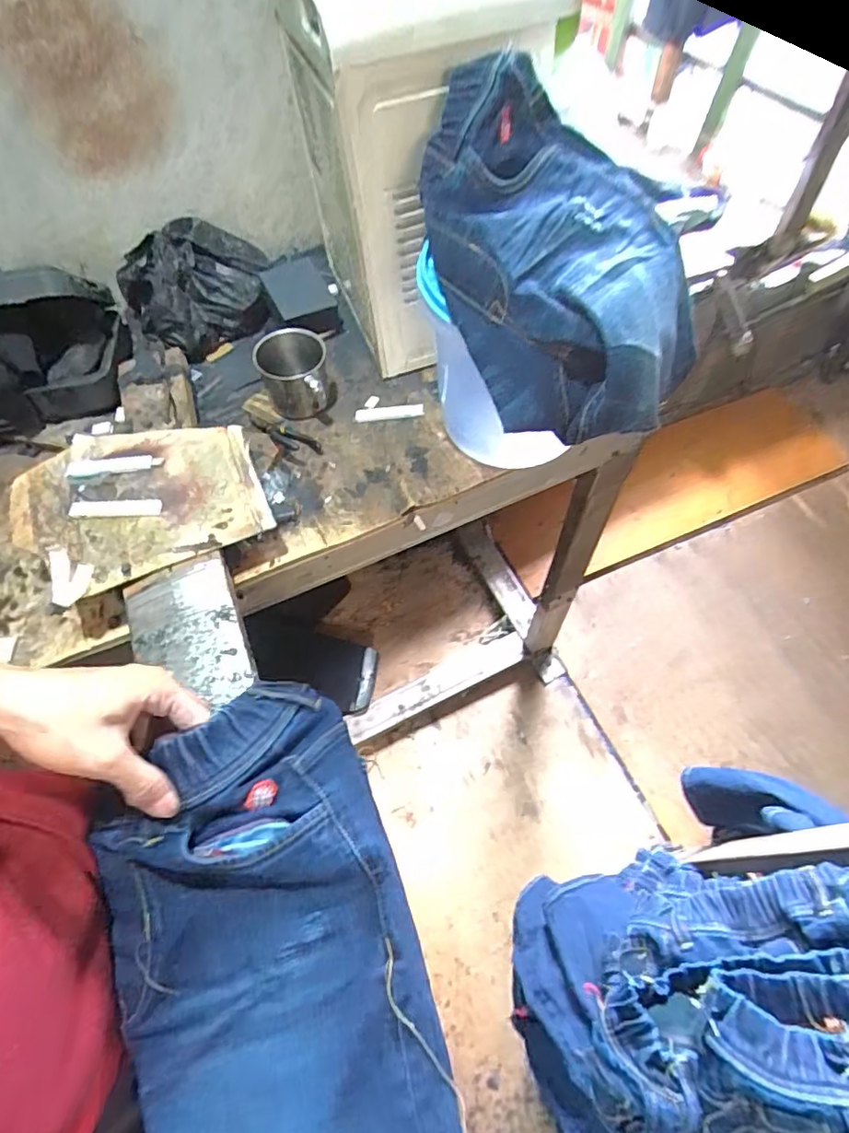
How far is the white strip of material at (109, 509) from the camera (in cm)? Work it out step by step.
Edges: (69, 509), (162, 508)
Physical size ≈ 9.3 cm
Size in pixels = √((162 − 69)² + (509 − 508)²) = 93 px
Focal length ≈ 560 px
Distance = focal length × physical size ÷ size in pixels = 560 × 9.3 ÷ 93 = 56.0 cm
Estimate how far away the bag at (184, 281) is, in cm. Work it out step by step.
Edges: (118, 287), (264, 288)
Physical size ≈ 19.3 cm
Size in pixels = √((264 − 118)² + (288 − 287)²) = 146 px
Distance = focal length × physical size ÷ size in pixels = 560 × 19.3 ÷ 146 = 74.0 cm
